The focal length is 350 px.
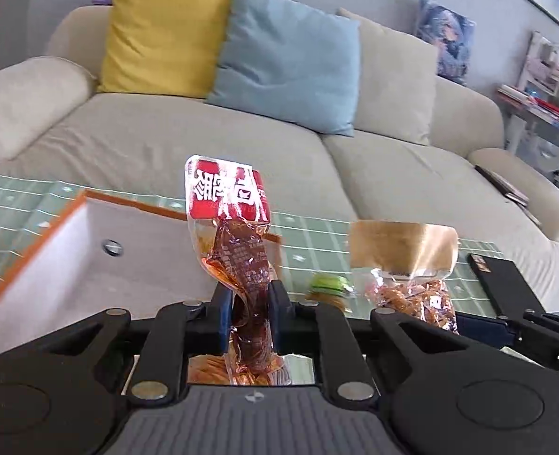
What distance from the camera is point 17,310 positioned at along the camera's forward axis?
8.71 inches

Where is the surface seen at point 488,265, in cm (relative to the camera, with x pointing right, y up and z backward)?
(41.1, -8.0, -59.9)

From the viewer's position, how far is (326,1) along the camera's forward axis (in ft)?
3.831

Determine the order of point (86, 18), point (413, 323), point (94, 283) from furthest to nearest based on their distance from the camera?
1. point (86, 18)
2. point (94, 283)
3. point (413, 323)

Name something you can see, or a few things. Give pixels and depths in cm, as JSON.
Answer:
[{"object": "beige sofa", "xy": [159, 136], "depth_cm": 71.8}, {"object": "red-topped meat snack pack", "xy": [236, 249], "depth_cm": 15.3}, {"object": "orange box", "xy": [32, 263], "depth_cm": 23.6}]

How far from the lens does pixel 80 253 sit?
0.335 m

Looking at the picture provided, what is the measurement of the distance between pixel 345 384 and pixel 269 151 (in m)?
0.745

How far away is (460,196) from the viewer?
2.812 feet

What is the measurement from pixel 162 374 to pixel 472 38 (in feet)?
5.601

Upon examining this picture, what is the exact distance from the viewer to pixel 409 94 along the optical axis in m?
1.102

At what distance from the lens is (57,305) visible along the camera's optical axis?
0.977 ft

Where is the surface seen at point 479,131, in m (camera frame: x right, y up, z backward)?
(0.901, 0.408, -1.336)

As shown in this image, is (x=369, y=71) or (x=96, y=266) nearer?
(x=96, y=266)

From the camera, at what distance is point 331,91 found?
0.972 metres

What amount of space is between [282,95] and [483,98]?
1028 millimetres

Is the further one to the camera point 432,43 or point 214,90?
point 432,43

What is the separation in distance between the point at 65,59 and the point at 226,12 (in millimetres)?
563

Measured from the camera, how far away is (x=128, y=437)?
47 millimetres
